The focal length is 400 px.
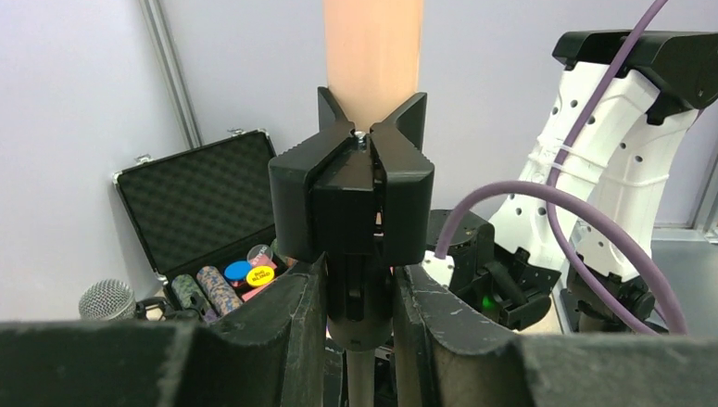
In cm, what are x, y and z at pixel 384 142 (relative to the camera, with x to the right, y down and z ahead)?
(0.7, -1.7, 10.8)

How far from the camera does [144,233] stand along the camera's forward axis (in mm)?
717

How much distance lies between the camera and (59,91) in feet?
1.967

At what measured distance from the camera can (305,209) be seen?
0.310 feet

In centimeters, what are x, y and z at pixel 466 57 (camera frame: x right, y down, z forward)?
(18.8, -25.5, 69.9)

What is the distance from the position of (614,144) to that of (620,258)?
6.59 inches

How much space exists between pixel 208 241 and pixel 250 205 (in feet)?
0.355

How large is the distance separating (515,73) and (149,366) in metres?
0.763

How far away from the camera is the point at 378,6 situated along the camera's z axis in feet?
0.377

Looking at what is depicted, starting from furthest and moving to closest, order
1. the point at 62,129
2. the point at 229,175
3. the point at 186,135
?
the point at 186,135
the point at 229,175
the point at 62,129

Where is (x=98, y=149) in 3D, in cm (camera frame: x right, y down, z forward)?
(-43.9, -9.1, 66.8)

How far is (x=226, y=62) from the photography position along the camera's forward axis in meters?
0.793

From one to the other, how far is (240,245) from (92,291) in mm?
401

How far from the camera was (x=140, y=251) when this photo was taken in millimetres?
762

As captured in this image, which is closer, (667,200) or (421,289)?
(421,289)

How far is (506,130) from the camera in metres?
0.747

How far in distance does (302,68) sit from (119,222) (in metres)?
0.439

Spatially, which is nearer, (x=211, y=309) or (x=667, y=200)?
(x=211, y=309)

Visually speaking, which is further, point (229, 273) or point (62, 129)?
point (229, 273)

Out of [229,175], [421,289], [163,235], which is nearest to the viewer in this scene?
[421,289]

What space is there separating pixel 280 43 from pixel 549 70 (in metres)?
0.487

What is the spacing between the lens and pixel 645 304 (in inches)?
17.98

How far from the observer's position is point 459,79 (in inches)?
28.30
